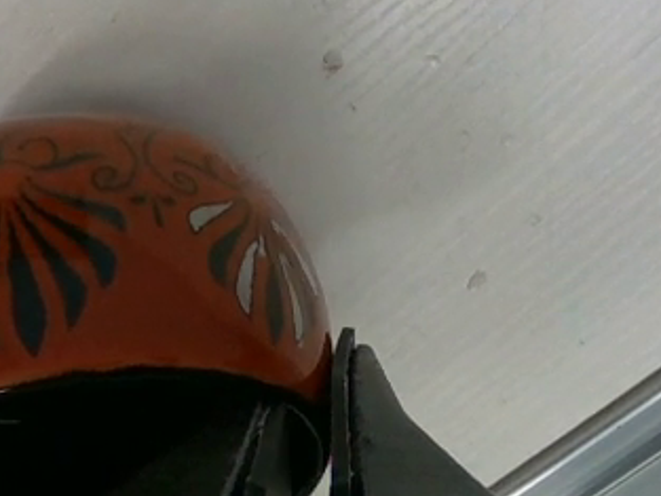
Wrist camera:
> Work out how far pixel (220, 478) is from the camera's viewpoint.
8.6 cm
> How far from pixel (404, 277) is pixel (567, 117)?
4.9 cm
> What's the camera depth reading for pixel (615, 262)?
18.8 cm
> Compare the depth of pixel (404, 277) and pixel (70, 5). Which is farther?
pixel (404, 277)
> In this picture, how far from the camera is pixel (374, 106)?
16.5 cm
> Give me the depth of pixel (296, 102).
16.4 cm
